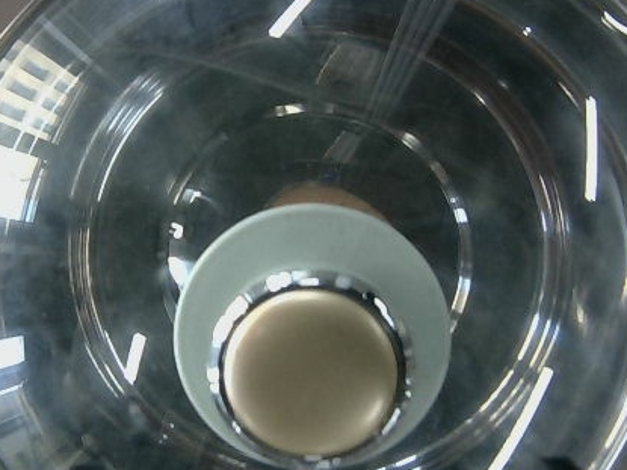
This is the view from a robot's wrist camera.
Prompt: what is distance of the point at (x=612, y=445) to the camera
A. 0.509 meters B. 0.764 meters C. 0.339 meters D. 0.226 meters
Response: D. 0.226 meters

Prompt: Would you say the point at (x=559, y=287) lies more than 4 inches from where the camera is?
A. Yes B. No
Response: A. Yes

